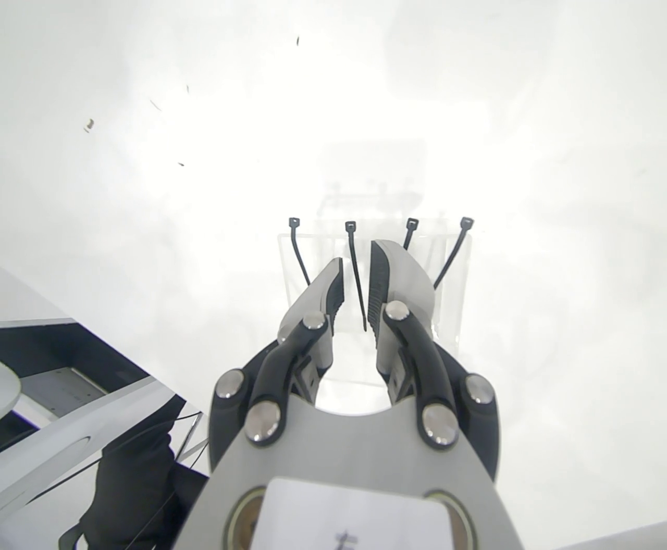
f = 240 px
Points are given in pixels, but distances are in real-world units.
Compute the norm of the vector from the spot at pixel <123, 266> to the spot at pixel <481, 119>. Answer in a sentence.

Measured point to point, the spot at pixel <123, 266> and the spot at pixel <481, 119> are 0.298 metres apart.

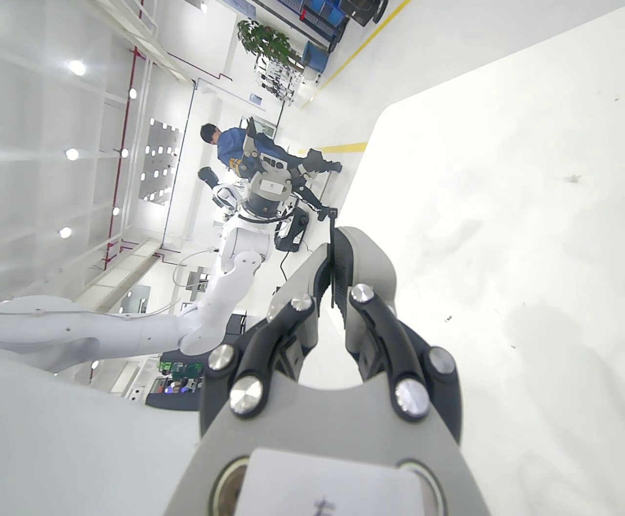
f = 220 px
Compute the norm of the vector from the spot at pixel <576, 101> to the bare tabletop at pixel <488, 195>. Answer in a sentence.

Measured point to point, the spot at pixel <576, 101> and the bare tabletop at pixel <488, 195> are 0.123 metres apart.

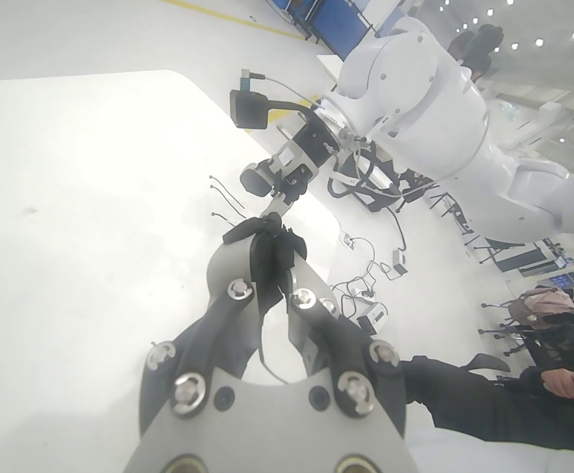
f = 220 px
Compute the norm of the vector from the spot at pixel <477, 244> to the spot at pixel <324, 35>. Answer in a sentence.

Measured point to point, the spot at pixel <477, 244> and the spot at pixel <324, 35> are 5.308 metres apart.

